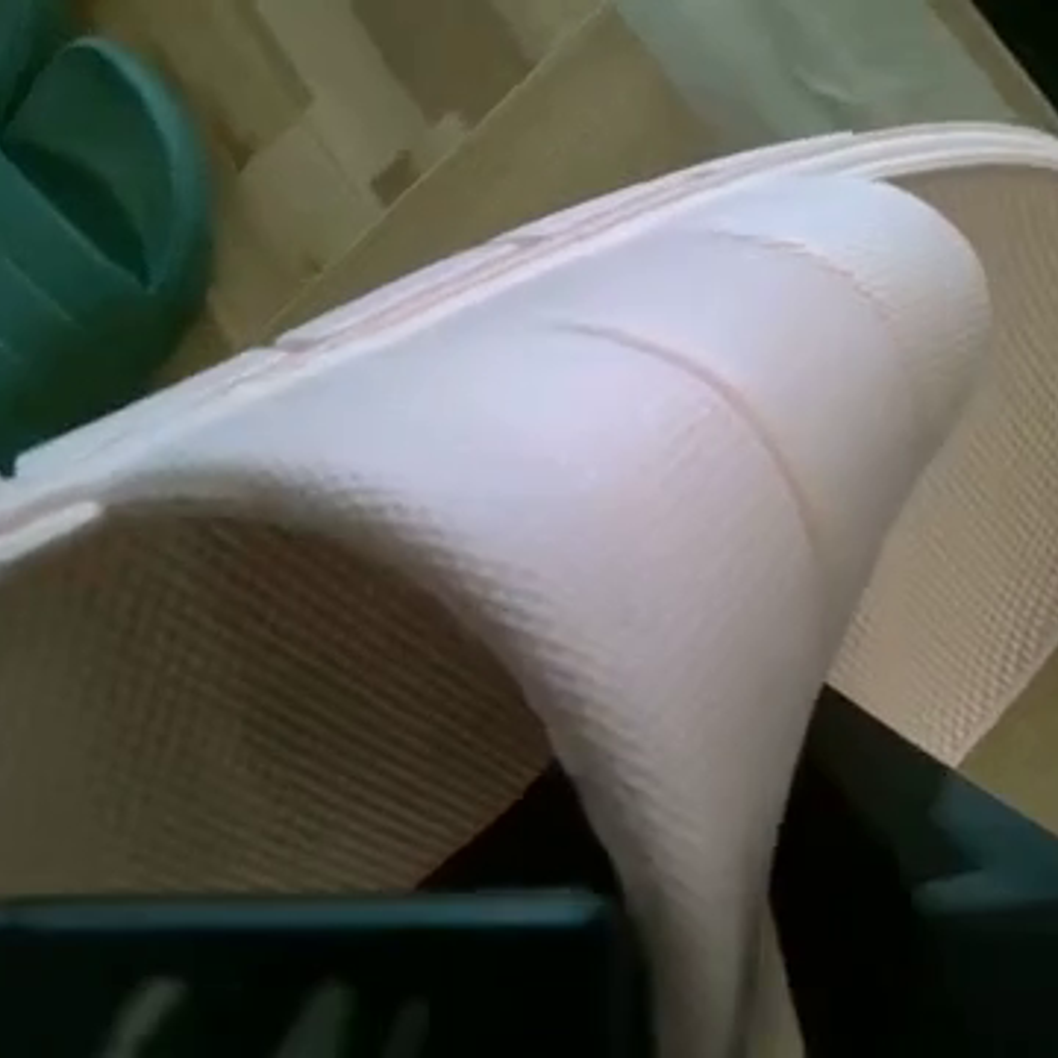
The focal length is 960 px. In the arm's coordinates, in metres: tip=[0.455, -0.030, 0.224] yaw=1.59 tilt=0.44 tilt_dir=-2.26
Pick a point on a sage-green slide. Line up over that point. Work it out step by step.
Sage-green slide: at (33, 254)
Where the gripper would land: (892, 540)
Error right in the picture ≈ -0.304 m
Error up in the picture ≈ 0.101 m
Picture right, in the arm's axes = (cos(yaw), sin(yaw)) = (cos(1.59), sin(1.59)) = (-0.019, 1.000)
Picture up, in the arm's axes = (-sin(yaw), cos(yaw)) = (-1.000, -0.019)
Move = error right × picture right + error up × picture up = -0.304 × (-0.019, 1.000) + 0.101 × (-1.000, -0.019) = (-0.095, -0.306) m
Goal = tip + move = (0.455, -0.030) + (-0.095, -0.306) = (0.360, -0.336) m
Length of the move = √((-0.095)² + (-0.306)²) = 0.320 m
Lined up to begin with (within 0.02 m)? 0.320 ≥ 0.02, so no
